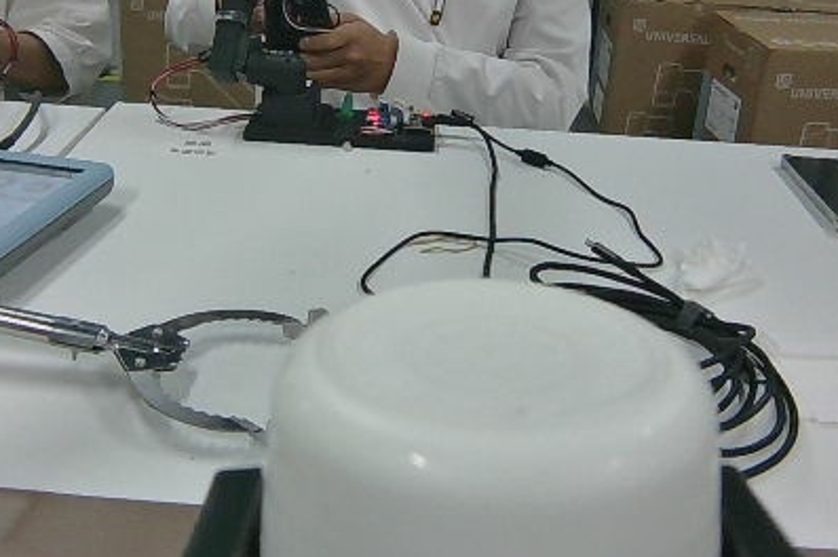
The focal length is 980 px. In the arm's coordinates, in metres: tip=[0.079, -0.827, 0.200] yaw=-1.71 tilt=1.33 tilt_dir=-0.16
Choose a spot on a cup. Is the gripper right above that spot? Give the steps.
Cup: pixel (494, 486)
Going straight down, the gripper lands at: (474, 521)
Error right in the picture ≈ -0.005 m, after correcting for the viewing angle (in raw pixels, the point is right of the landing spot)
Error up in the picture ≈ -0.046 m, after correcting for the viewing angle (in raw pixels, the point is above the landing spot)
Picture right, in the arm's axes = (cos(yaw), sin(yaw)) = (cos(-1.71), sin(-1.71)) = (-0.139, -0.990)
Picture up, in the arm's axes = (-sin(yaw), cos(yaw)) = (0.990, -0.139)
Move = error right × picture right + error up × picture up = -0.005 × (-0.139, -0.990) + (-0.046) × (0.990, -0.139) = (-0.045, 0.011) m
Goal = tip + move = (0.079, -0.827) + (-0.045, 0.011) = (0.034, -0.816) m
Length of the move = √((-0.045)² + 0.011²) = 0.046 m
Lined up (within 0.02 m)? 0.046 ≥ 0.02, so no
